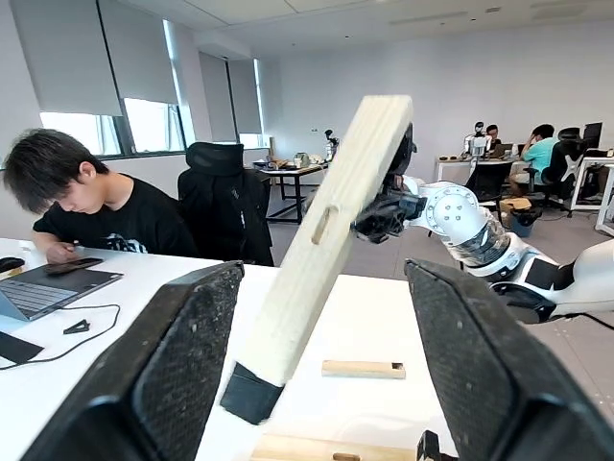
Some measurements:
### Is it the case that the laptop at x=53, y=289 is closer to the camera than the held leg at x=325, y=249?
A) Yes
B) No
B)

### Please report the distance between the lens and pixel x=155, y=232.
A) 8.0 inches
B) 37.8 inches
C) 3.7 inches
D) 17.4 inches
B)

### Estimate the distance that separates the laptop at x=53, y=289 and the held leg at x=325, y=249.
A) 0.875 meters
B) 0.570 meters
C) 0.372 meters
A)

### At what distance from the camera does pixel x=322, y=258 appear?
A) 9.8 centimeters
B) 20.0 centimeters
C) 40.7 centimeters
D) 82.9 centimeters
B)

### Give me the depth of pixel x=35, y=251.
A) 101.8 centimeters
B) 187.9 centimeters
A)

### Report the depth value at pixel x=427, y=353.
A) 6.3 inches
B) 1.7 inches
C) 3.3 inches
C)

